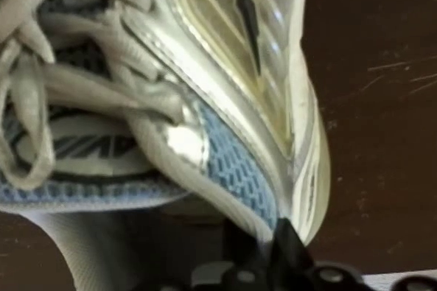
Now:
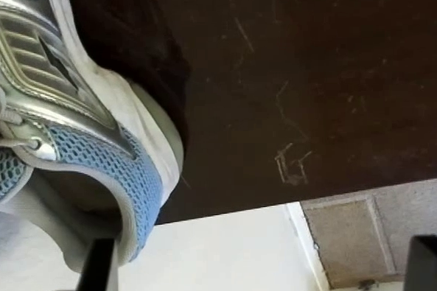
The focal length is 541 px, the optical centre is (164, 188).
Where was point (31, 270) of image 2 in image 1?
out of view
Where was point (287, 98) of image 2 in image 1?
out of view
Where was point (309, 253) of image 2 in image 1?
out of view
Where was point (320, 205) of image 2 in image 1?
out of view
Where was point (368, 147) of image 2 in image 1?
out of view
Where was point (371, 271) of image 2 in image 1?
out of view
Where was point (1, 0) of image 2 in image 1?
out of view
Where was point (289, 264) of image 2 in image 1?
out of view
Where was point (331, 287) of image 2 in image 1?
out of view
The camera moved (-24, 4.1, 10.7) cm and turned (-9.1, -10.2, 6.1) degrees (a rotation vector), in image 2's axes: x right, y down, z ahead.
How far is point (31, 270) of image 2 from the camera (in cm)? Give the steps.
In image 1: out of view, so can't triangulate
Depth ≈ 42.7 cm
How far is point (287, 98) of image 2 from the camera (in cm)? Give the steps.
In image 1: out of view, so can't triangulate
Depth ≈ 33.2 cm
